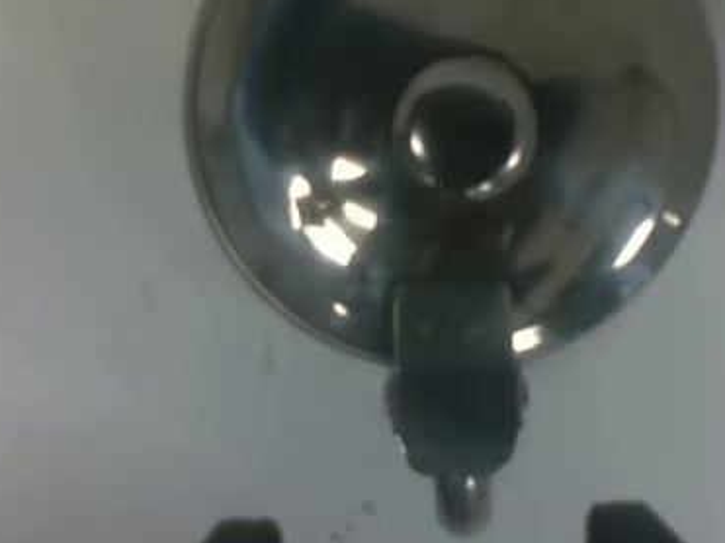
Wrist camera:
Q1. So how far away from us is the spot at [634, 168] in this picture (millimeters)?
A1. 167 mm or so.

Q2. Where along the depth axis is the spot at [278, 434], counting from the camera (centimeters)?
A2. That's 27.4 cm.

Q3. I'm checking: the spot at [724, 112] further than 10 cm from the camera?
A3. yes

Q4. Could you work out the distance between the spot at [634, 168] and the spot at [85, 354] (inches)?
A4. Roughly 5.9 in in a straight line.

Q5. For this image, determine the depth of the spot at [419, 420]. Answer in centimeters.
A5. 16.2 cm or so.

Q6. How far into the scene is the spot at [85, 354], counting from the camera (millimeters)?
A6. Roughly 272 mm.

